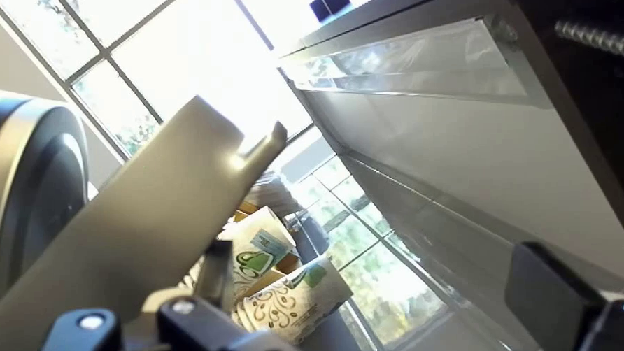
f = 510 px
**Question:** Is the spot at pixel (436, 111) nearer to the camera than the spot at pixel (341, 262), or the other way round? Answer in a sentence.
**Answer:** In the comparison between the spot at pixel (341, 262) and the spot at pixel (436, 111), the closer to the camera is the spot at pixel (436, 111).

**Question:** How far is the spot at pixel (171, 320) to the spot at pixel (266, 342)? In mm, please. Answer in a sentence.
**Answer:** A string stretched from the spot at pixel (171, 320) to the spot at pixel (266, 342) would measure 25 mm.

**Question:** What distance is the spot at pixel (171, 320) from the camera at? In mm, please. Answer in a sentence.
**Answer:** The camera is separated from the spot at pixel (171, 320) by 107 mm.

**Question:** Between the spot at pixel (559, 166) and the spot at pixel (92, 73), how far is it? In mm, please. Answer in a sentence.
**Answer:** The estimated distance from the spot at pixel (559, 166) to the spot at pixel (92, 73) is 3972 mm.

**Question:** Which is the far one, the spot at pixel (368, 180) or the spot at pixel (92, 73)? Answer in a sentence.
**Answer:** Between the spot at pixel (368, 180) and the spot at pixel (92, 73), the greater distance from the camera belongs to the spot at pixel (92, 73).

